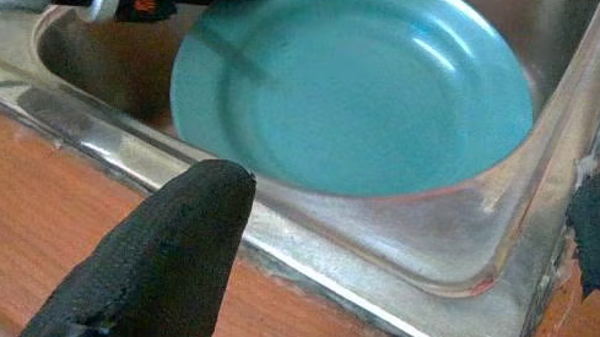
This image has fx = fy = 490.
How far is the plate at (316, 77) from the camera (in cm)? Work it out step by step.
Physical size: about 22.0 cm
Edge pixels: (172, 77), (524, 77)
Size in pixels = 524 - 172 = 352 px
Distance from the camera = focal length * physical size / size in pixels = 490 * 22.0 / 352 = 30.6 cm
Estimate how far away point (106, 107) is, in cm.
25.2
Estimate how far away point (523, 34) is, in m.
0.464
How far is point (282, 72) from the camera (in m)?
0.328
